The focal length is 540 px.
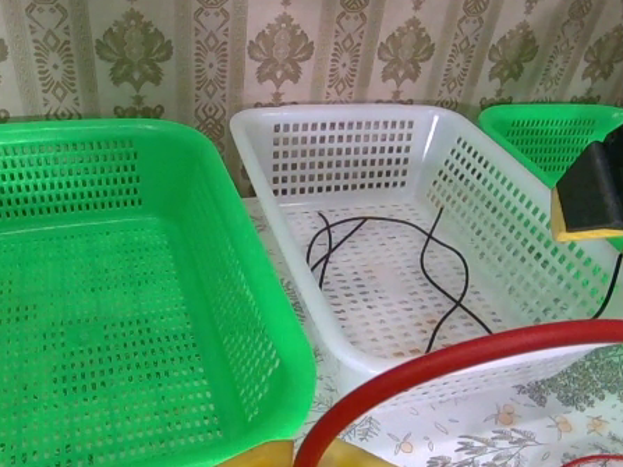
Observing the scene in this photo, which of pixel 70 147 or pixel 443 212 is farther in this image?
pixel 443 212

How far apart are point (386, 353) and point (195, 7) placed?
35.1 cm

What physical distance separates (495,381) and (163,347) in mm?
253

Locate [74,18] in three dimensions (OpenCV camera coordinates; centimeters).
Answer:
(-20.5, -18.5, 47.3)

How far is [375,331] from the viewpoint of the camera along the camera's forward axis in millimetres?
470

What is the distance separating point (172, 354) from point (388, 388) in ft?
1.221

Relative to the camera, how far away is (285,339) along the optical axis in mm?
331

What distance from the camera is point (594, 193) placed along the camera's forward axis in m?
0.337

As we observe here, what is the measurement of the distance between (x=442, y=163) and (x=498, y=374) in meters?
0.313

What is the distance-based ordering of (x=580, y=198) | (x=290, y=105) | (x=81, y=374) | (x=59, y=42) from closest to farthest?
(x=580, y=198) → (x=81, y=374) → (x=59, y=42) → (x=290, y=105)

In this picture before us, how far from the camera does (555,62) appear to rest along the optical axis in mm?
678

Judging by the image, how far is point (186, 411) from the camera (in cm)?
38.1

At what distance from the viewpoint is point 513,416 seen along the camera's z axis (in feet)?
1.387

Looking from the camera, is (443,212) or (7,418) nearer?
(7,418)

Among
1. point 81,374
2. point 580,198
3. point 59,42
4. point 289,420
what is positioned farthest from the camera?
point 59,42

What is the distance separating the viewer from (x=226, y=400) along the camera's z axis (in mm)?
389

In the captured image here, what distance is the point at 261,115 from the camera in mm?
556

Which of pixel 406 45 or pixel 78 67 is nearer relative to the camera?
pixel 78 67

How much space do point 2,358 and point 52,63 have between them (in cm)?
26.3

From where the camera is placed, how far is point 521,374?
1.291ft

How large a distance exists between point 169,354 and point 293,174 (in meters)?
0.256

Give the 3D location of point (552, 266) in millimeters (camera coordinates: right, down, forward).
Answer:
(211, 30, 479)

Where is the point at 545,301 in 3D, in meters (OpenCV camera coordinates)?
(0.206, 0.060, 0.480)
